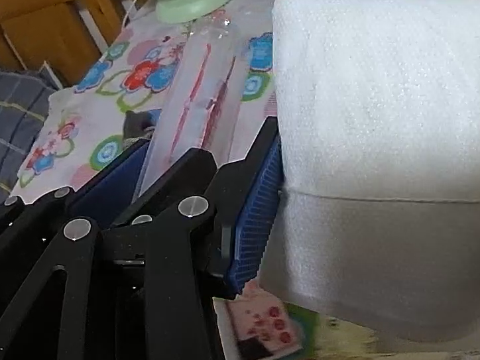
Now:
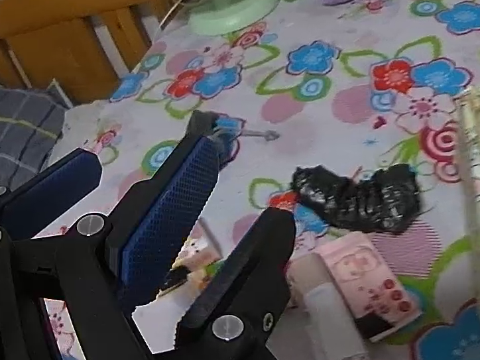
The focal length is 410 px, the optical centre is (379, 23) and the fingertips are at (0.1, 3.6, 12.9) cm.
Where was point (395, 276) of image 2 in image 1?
[282, 304]
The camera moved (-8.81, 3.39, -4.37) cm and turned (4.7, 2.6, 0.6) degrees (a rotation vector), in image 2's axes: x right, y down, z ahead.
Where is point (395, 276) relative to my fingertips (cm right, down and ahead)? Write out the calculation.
Same point in image 1: (282, 304)
Lens distortion: too large to triangulate
Depth by eye ≈ 25.6 cm
Right of the camera ≈ 1.1 cm
Down from the camera ≈ 18.4 cm
Offset = (right, down, depth) - fingertips = (1.1, 18.4, 25.6) - (0.1, 3.6, 12.9) = (1.0, 14.8, 12.7) cm
Between the fingers? no
